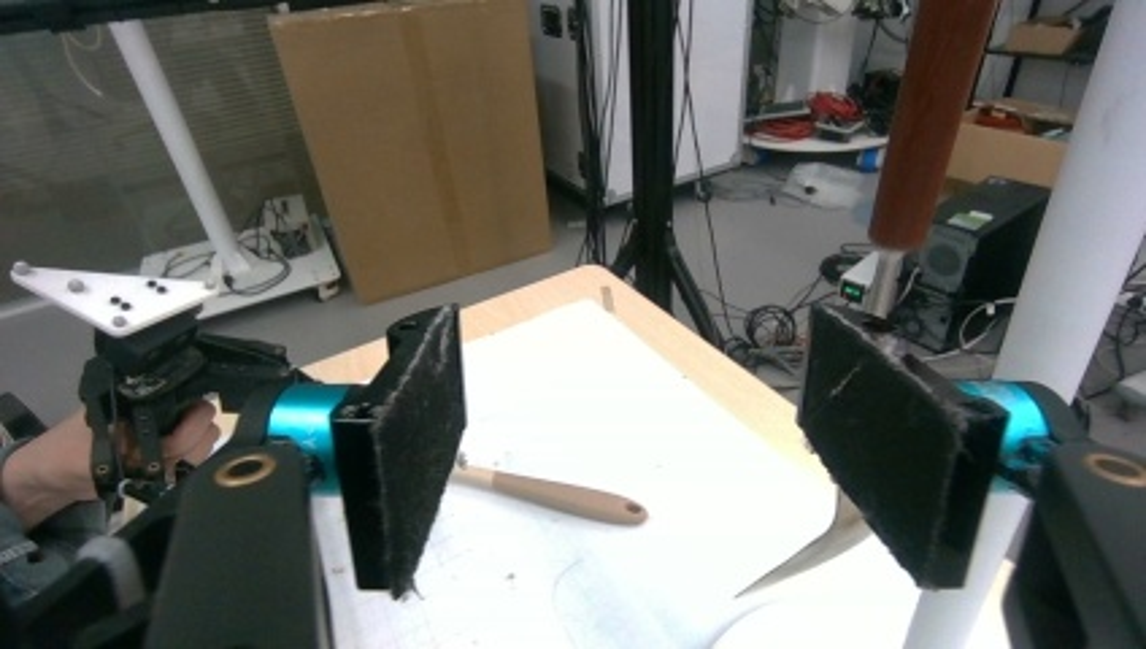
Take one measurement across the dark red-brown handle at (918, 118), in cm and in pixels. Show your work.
True size ≈ 1.8 cm
Opposite edges: (894, 111), (959, 130)
Size in the image = √((959 - 894)² + (130 - 111)²) = 68 px
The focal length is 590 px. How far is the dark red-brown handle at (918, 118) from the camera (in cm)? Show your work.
Distance = focal length × true size / size in the image = 590 × 1.8 / 68 = 15.6 cm
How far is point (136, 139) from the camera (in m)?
2.170
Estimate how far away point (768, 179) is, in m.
2.683
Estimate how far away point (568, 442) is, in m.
0.545
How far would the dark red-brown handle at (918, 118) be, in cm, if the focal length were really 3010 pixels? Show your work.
Distance = focal length × true size / size in the image = 3010 × 1.8 / 68 = 79.7 cm
